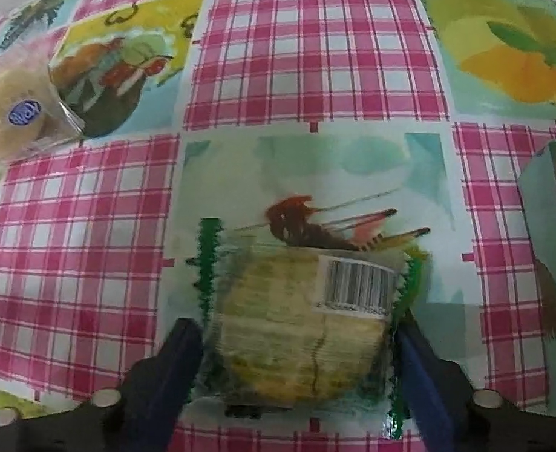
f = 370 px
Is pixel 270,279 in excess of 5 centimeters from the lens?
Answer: Yes
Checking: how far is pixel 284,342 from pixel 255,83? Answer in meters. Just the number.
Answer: 0.119
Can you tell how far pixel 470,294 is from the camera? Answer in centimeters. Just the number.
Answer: 12.1
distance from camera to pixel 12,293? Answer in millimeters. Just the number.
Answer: 149
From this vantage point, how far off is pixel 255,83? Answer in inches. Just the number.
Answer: 6.6
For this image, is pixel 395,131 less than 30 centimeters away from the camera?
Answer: Yes
